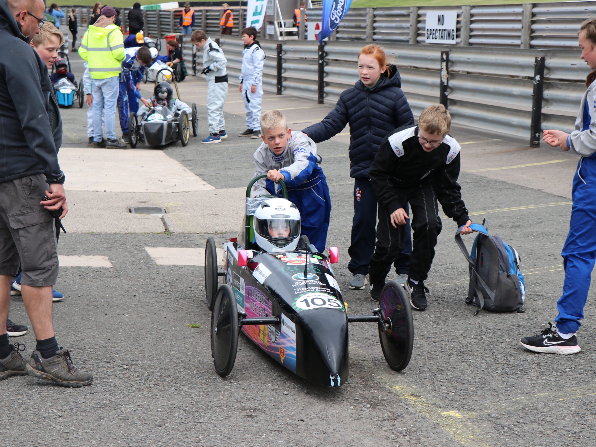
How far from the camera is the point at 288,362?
154 inches

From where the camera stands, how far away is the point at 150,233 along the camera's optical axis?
7409mm

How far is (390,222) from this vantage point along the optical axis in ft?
17.1

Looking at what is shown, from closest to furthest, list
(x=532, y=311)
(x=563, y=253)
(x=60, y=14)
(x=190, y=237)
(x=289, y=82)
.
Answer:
(x=563, y=253) < (x=532, y=311) < (x=190, y=237) < (x=289, y=82) < (x=60, y=14)

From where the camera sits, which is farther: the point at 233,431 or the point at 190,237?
the point at 190,237

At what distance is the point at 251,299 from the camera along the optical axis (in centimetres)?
446

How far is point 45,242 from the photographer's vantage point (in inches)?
147

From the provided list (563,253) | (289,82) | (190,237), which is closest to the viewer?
(563,253)

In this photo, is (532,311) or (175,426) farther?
(532,311)

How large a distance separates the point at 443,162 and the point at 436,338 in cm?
131

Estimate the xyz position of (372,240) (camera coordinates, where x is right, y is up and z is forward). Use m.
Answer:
(0.61, -0.14, 5.66)

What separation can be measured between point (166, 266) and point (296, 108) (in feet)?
36.5

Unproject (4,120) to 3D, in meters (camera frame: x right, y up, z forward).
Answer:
(-1.54, 0.54, 3.61)

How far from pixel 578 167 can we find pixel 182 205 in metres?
5.42

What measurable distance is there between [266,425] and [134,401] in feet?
2.49

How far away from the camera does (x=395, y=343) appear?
4.03 meters

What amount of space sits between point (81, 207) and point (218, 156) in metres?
3.89

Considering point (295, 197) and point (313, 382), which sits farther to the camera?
point (295, 197)

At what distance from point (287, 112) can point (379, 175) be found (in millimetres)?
11499

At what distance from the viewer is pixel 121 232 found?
7411 mm

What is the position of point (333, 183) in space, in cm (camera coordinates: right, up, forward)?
(50, 56, 968)

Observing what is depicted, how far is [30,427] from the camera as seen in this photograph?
336 cm

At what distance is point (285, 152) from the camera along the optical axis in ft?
17.0
